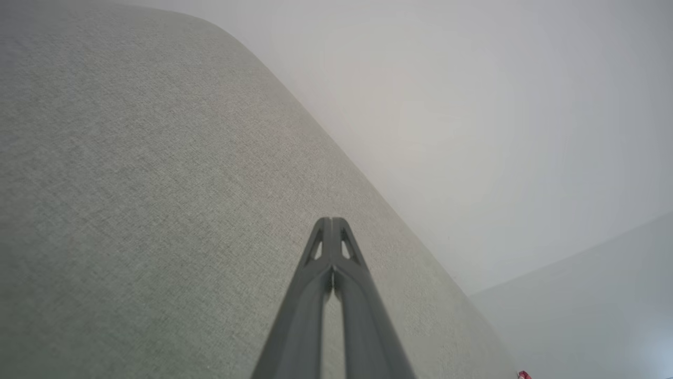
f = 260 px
Q1. the surface at (121, 332) further than 20 centimetres from cam
Write 1 for yes and 0 for no.
A1. 0

Q2. Estimate the distance from the camera to the surface at (199, 191). Reply in plain English.
A2. The camera is 20.5 centimetres from the surface at (199, 191).

Q3. the surface at (63, 149) further than 35 centimetres from cam
Write 1 for yes and 0 for no.
A3. 0

Q4. What's the as-the-crow-flies distance from the surface at (202, 206) to the surface at (121, 332)? Reply in plain English.
A4. My estimate is 9.1 centimetres.

Q5. Would you say the surface at (79, 313) is behind the surface at (202, 206), depth-wise, from the camera's view? Write 1 for yes and 0 for no.
A5. 0

Q6. What is the depth value of the surface at (202, 222)? Reply in plain English.
A6. Approximately 19.4 centimetres.

Q7. Is the surface at (141, 145) in excess of 30 centimetres from the lens? Write 1 for yes and 0 for no.
A7. 0

